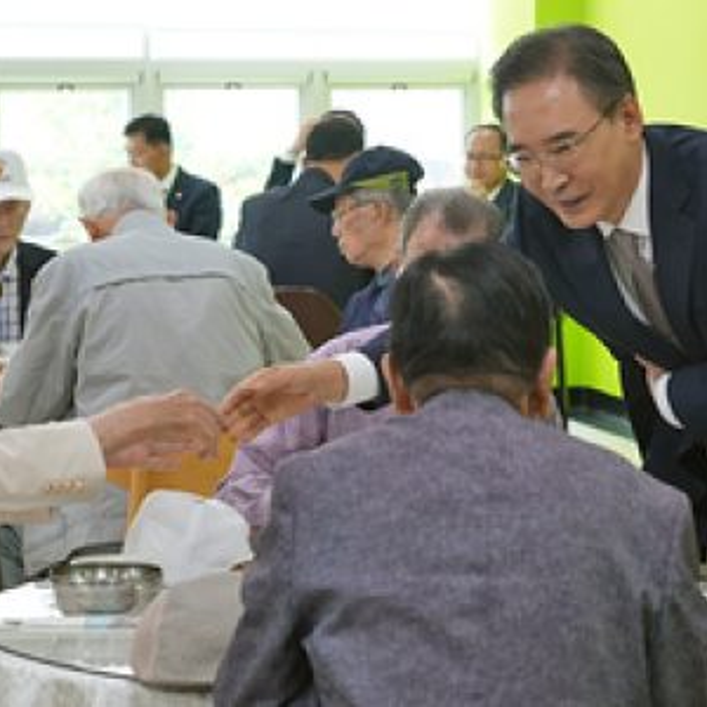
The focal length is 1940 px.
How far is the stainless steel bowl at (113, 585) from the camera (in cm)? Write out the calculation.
Edge pixels: (49, 579), (163, 579)
True span: about 15.6 cm
Span in the image = 163 - 49 = 114 px
Distance = focal length * true span / span in the image = 1940 * 15.6 / 114 = 265.5 cm
